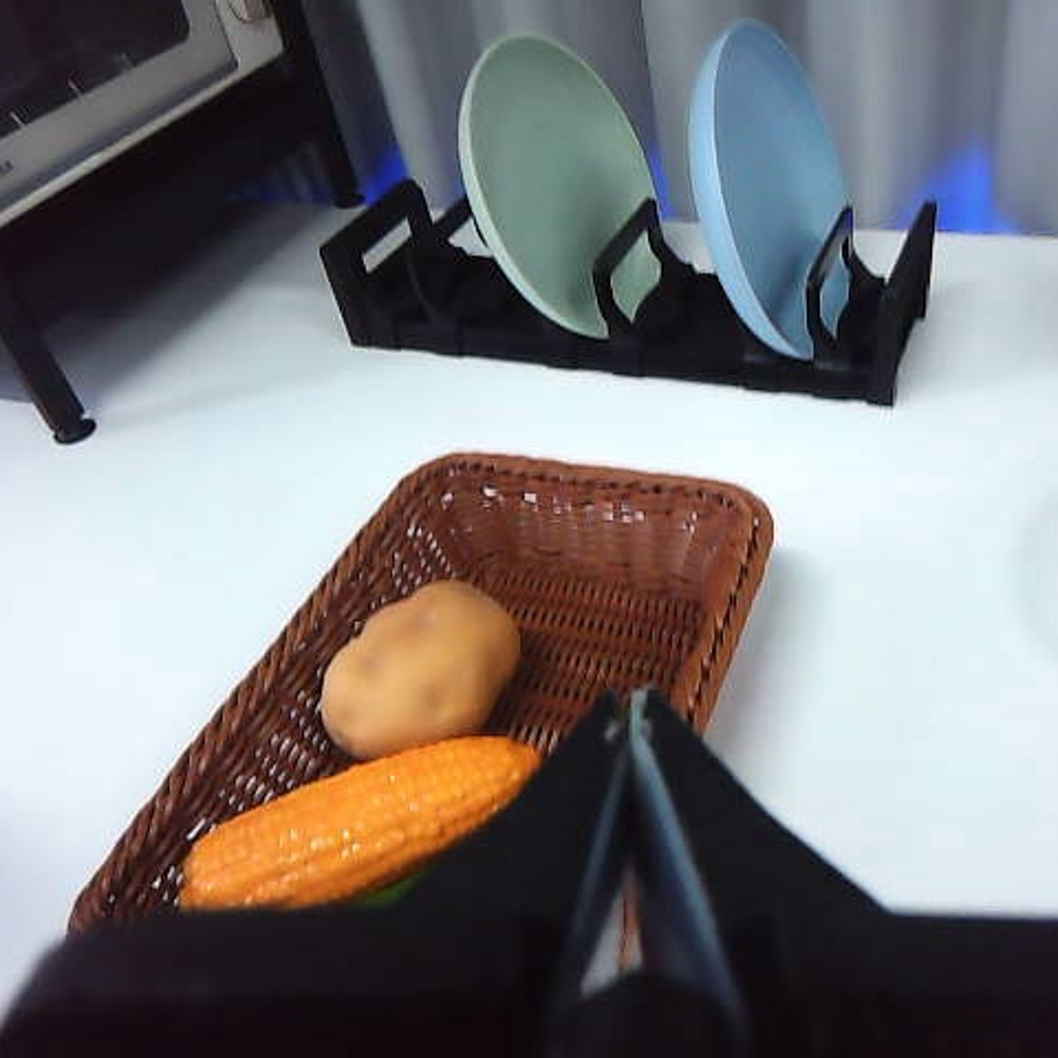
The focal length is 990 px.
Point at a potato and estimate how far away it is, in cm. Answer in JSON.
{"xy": [424, 673], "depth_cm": 39.5}
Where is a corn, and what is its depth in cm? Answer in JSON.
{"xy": [351, 832], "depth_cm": 36.0}
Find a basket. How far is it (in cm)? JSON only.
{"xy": [624, 571], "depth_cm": 49.3}
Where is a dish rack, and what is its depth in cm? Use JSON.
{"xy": [433, 296], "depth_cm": 69.9}
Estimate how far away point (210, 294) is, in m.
0.810
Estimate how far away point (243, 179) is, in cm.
77.6
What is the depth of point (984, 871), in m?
0.381
